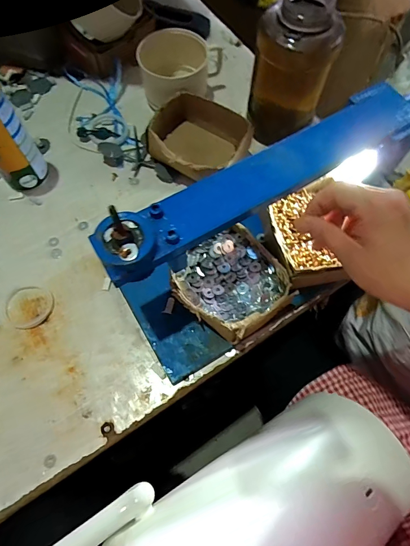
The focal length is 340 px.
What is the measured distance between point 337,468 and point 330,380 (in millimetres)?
188

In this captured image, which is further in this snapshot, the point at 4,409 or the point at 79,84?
the point at 79,84

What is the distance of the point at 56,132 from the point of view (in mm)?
559

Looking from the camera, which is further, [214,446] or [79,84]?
[214,446]

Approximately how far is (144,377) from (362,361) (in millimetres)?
393

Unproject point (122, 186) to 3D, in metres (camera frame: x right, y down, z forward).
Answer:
(-0.125, -0.131, 0.522)

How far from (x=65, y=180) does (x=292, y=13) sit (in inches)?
14.93

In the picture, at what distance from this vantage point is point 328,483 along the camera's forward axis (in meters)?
0.315

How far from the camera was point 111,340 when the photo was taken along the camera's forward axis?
43.0cm

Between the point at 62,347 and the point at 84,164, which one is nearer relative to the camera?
the point at 62,347

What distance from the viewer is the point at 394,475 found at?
13.48 inches

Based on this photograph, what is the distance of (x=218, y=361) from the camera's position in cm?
42.3

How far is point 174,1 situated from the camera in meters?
0.662

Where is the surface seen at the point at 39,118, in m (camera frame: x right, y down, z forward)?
(-0.274, -0.256, 0.569)

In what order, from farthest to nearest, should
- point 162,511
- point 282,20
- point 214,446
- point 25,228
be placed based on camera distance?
point 214,446
point 25,228
point 282,20
point 162,511

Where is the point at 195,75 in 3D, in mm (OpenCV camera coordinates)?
(-14, -301, 523)

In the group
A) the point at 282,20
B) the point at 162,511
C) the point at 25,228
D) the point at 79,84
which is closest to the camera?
the point at 162,511

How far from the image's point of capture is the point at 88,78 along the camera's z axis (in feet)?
1.983

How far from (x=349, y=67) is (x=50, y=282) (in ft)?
3.667

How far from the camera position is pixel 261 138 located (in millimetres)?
549

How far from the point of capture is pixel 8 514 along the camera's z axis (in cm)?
36.0

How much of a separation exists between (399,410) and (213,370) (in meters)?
0.295

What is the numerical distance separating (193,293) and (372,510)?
277 mm
